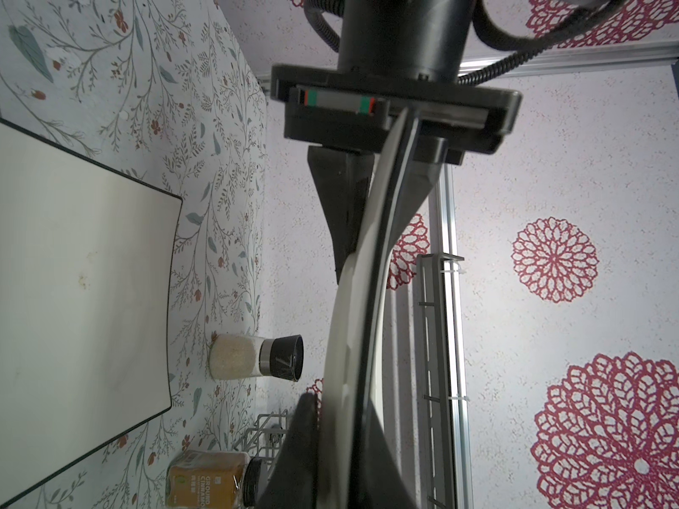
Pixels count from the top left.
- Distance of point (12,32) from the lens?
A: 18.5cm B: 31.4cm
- A
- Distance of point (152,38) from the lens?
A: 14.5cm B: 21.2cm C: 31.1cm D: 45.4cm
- C
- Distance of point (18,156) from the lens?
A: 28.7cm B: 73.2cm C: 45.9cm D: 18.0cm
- D
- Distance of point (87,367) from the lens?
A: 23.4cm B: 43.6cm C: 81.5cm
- A
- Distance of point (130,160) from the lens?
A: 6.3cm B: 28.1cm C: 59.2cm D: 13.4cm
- B
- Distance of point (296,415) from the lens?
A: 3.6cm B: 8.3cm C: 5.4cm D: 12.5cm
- B
